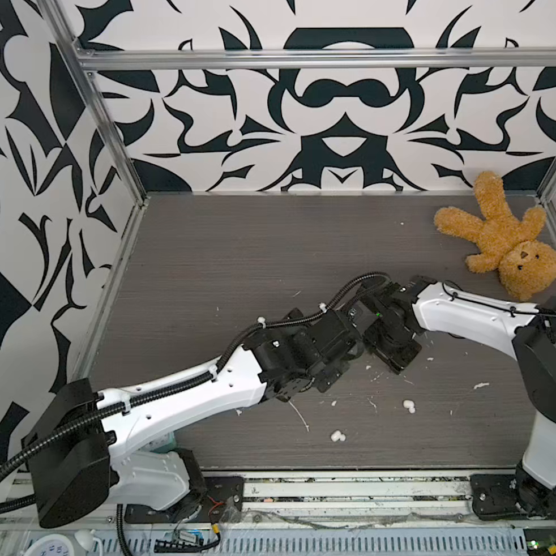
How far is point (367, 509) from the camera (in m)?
0.75
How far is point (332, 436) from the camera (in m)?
0.82
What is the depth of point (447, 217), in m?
1.10
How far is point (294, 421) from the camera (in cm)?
84.7
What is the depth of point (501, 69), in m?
1.00
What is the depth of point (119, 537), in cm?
71.0
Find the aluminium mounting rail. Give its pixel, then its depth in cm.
(307, 496), 77.2 cm
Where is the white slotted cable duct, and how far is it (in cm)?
(454, 542), 72.3 cm
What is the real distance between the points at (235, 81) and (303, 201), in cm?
38.0
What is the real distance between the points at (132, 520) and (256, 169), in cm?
84.5
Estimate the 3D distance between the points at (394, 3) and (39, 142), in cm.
76.7
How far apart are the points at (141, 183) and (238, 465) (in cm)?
82.6
